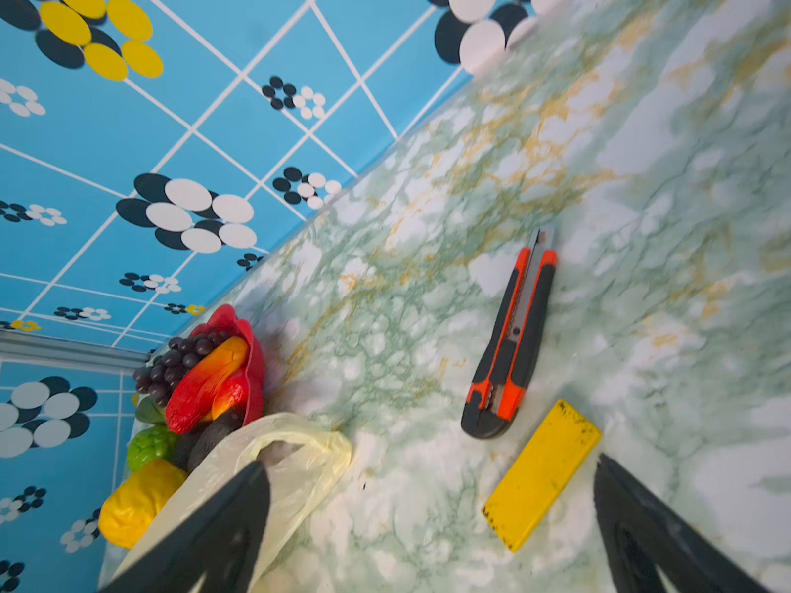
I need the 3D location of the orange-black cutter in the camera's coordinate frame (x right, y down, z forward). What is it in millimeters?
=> (56, 53, 239)
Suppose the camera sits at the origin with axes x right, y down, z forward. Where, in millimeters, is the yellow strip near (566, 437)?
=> (85, 88, 207)
